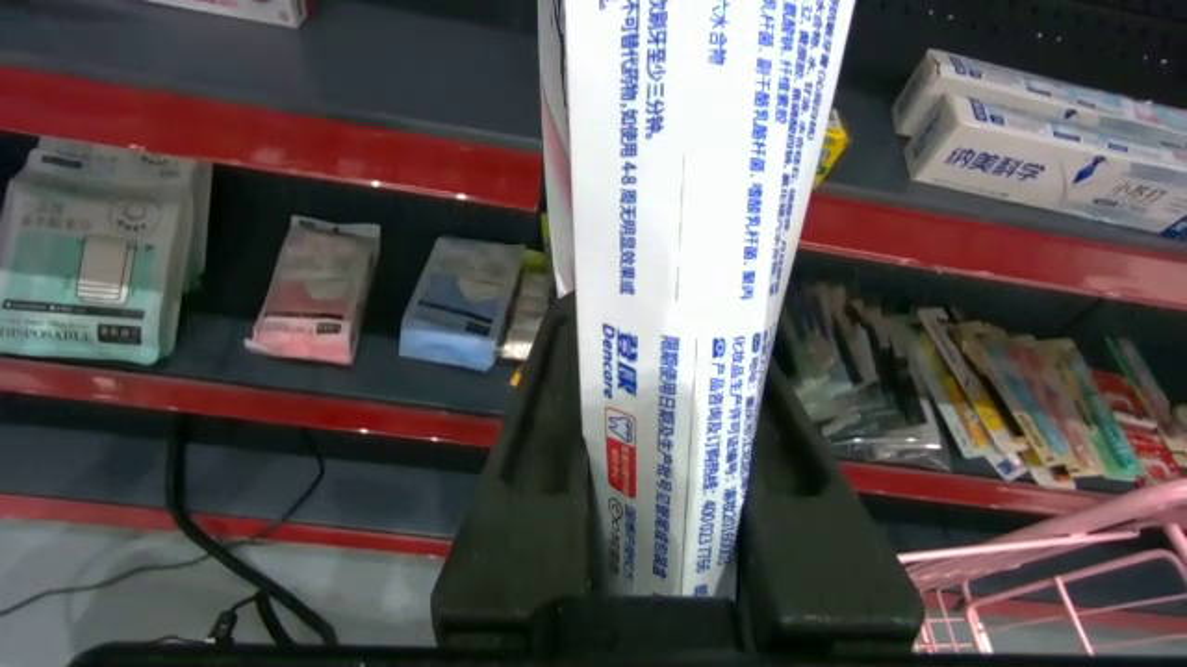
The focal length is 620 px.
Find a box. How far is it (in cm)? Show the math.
Location: (991, 151)
Opposite edges: (1042, 207), (1060, 123)
Apparent size = √((1060 − 1042)² + (207 − 123)²) = 86 px
Real size ≈ 6.0 cm
Distance from the camera = focal length × real size ÷ apparent size = 620 × 6.0 ÷ 86 = 43.3 cm
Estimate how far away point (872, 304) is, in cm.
88.9
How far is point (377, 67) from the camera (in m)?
0.440
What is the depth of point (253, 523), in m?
1.029
